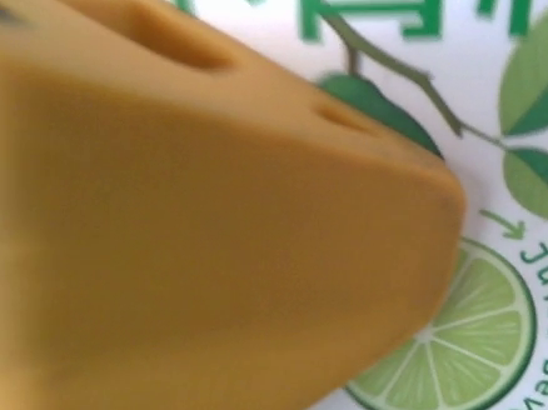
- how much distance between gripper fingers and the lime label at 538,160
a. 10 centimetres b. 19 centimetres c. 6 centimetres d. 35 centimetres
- c. 6 centimetres
